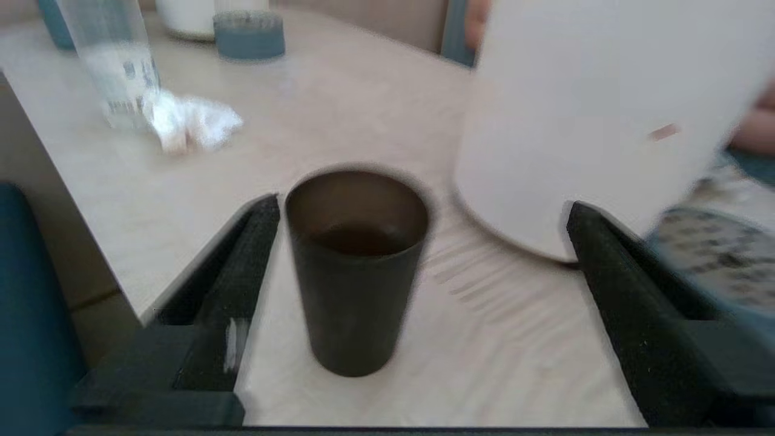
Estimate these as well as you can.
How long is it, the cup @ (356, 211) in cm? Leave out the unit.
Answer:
12.6
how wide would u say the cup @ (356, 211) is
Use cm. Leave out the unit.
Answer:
6.6
